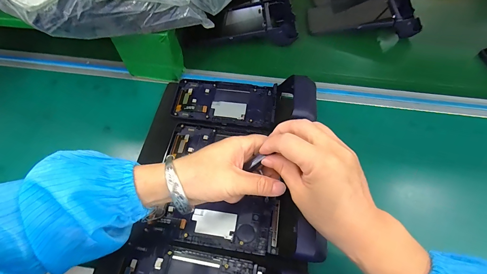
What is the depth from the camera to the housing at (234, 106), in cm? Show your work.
Edge pixels: (172, 106), (316, 102)
Actual size across the view ≈ 23.0 cm
Apparent size = √((316 - 172)² + (106 - 102)²) = 144 px
Focal length ≈ 250 px
Distance = focal length · actual size / apparent size = 250 · 23.0 / 144 = 39.9 cm
